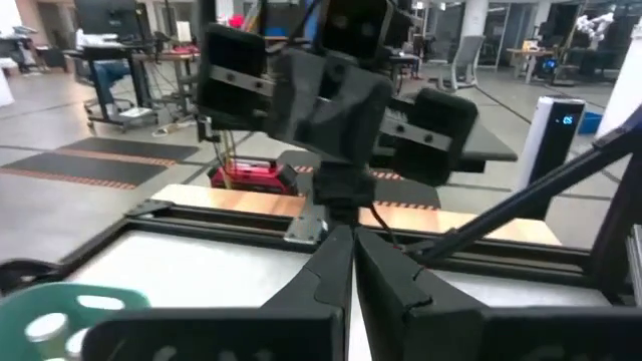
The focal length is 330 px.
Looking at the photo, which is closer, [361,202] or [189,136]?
[361,202]

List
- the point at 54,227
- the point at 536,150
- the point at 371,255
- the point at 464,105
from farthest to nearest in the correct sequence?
the point at 54,227, the point at 536,150, the point at 464,105, the point at 371,255

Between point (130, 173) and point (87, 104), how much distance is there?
2.392 metres

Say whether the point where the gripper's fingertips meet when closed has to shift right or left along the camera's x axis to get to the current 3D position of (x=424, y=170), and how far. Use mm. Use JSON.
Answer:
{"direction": "right", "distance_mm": 58}

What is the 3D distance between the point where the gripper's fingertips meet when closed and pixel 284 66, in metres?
0.126

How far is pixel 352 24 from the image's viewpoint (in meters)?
0.205

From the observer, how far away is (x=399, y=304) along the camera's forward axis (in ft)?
0.201

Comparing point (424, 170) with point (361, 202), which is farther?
point (361, 202)

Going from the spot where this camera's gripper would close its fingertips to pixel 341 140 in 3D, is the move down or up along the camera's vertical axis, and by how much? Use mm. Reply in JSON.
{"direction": "up", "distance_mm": 45}

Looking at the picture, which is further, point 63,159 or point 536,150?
point 63,159

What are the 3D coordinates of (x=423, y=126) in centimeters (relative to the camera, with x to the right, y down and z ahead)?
(6.4, -3.7, 20.9)

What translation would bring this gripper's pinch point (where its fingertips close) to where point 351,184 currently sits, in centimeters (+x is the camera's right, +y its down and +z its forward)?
(2.7, -1.9, 33.0)

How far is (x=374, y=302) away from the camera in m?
0.079

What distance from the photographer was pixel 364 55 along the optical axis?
211 millimetres

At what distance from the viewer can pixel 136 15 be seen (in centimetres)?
347.3

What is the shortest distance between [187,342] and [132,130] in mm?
4420

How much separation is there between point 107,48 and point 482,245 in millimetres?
4030

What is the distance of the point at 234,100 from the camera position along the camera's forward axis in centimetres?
22.0

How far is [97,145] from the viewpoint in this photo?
10.915 feet

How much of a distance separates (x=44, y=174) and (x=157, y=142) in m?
1.018

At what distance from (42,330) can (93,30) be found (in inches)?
154.71

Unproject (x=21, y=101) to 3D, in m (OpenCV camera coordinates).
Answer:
(-4.150, -1.124, 4.420)

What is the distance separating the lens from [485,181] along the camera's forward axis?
2.634m

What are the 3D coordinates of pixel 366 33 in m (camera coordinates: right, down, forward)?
(0.027, -0.095, 0.205)

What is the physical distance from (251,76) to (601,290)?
0.519 metres

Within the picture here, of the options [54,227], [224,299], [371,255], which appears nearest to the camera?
[371,255]

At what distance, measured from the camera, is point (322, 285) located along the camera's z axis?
6.6 centimetres
